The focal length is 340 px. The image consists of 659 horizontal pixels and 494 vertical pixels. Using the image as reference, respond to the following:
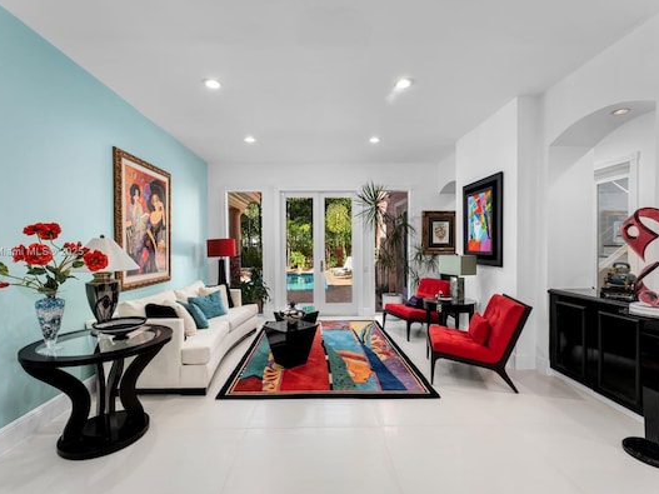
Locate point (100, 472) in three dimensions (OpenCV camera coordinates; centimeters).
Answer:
(-139, 137, 199)

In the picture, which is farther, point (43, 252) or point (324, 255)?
point (324, 255)

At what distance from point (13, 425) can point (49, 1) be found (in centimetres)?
279

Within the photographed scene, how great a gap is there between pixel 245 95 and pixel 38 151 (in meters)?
1.82

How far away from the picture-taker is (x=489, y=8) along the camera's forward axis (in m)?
2.22

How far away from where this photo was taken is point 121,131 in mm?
3537

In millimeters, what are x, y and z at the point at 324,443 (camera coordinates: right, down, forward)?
(-36, 1353, 2292)

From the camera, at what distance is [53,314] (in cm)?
215

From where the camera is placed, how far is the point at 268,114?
12.8ft

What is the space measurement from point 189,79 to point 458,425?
3.69 m

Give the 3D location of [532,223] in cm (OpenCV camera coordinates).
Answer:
(212, -24, 357)

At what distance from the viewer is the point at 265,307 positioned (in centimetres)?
628

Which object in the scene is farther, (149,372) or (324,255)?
(324,255)

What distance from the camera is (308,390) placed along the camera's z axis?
3.07 m

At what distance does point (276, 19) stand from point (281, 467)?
2915 millimetres

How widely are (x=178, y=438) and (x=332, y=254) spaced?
14.4 ft

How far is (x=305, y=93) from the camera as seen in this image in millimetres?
3397

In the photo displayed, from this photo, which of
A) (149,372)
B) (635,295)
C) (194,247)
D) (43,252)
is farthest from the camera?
(194,247)

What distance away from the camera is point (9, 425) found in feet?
7.22

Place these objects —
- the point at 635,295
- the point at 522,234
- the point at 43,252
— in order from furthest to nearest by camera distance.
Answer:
the point at 522,234 > the point at 635,295 > the point at 43,252

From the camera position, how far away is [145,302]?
340 cm

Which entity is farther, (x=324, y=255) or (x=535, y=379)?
(x=324, y=255)

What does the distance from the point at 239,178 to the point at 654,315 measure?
576cm
